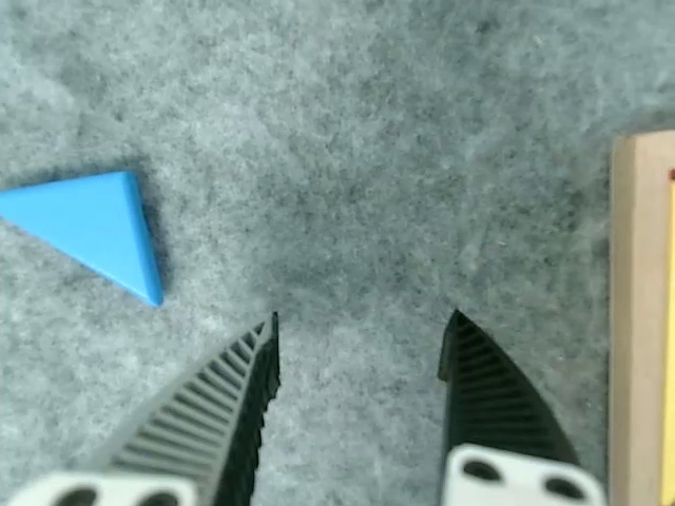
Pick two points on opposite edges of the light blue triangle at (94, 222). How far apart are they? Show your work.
True size ≈ 2.4 cm
Edge pixels: (74, 258), (125, 170)
Size in pixels = sqrt((125 - 74)^2 + (258 - 170)^2) = 102 px
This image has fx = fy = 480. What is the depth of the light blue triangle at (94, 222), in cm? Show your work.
Distance = focal length * true size / size in pixels = 480 * 2.4 / 102 = 11.3 cm
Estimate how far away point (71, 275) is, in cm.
12.1
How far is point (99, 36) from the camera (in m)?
0.108
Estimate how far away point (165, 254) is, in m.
0.119
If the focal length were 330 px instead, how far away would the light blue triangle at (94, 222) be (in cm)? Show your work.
Distance = focal length * true size / size in pixels = 330 * 2.4 / 102 = 7.8 cm
